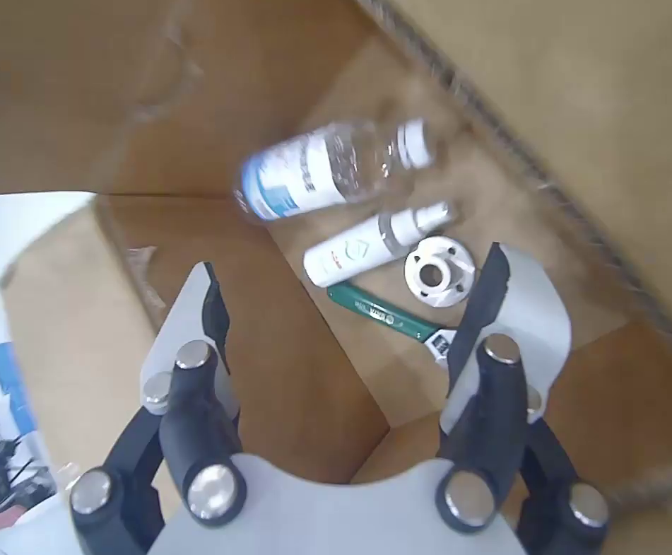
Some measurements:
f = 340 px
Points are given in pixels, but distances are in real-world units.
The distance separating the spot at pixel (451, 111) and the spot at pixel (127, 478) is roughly 28.6 centimetres.
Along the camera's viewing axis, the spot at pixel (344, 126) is 26.1 centimetres out.
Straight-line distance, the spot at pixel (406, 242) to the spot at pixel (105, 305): 22.6 centimetres.
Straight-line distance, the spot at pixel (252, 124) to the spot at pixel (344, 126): 8.4 centimetres.
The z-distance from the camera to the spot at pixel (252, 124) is 28.7 centimetres.
